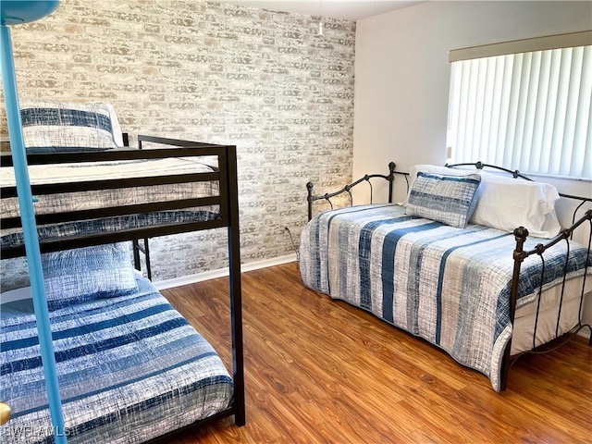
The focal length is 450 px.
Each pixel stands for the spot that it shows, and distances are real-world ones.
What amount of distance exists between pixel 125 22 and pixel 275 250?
214cm

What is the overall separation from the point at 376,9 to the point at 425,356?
2708 mm

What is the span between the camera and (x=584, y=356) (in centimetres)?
254

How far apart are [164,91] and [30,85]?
0.84m

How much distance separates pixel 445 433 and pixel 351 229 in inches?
57.8

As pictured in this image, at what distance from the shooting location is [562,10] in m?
2.67

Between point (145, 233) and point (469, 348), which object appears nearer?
point (145, 233)

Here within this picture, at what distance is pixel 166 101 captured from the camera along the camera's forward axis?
10.8 ft

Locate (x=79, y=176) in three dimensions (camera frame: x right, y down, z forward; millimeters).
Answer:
(-748, -158, 1565)

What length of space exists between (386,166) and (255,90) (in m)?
1.32

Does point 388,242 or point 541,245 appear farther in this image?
point 388,242

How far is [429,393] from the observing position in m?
2.22

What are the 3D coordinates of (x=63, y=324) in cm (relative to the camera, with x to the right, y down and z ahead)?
(-113, 50, 220)

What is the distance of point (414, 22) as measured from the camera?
3.56 metres

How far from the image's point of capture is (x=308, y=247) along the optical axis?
11.4 ft

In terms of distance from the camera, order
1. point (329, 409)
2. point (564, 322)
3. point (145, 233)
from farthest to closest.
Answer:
1. point (564, 322)
2. point (329, 409)
3. point (145, 233)

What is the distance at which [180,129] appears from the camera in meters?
3.40

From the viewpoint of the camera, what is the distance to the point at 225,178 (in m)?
1.80

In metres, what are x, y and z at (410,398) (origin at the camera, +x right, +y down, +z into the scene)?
(0.55, 0.85, 2.19)

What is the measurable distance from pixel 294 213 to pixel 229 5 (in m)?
1.78

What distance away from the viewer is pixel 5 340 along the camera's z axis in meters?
2.03

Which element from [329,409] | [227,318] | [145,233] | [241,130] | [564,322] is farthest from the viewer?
[241,130]
